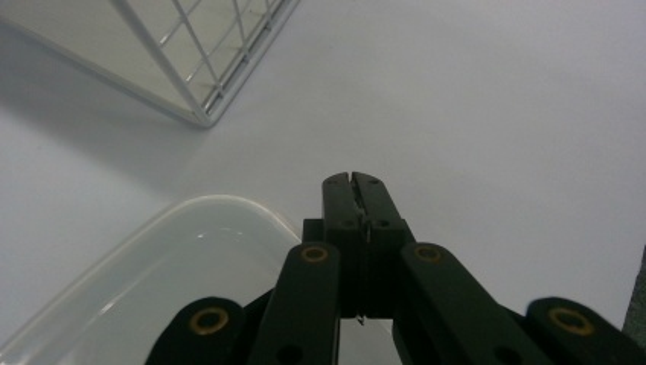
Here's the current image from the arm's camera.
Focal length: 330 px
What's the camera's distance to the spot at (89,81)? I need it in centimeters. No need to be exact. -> 19 centimeters.
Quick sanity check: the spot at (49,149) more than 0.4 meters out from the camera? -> No.
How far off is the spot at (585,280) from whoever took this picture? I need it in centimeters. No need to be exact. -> 16 centimeters.
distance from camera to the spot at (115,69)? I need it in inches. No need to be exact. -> 7 inches.
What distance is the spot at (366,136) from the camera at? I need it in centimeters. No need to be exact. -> 18 centimeters.
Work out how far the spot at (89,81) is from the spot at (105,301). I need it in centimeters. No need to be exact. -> 12 centimeters.
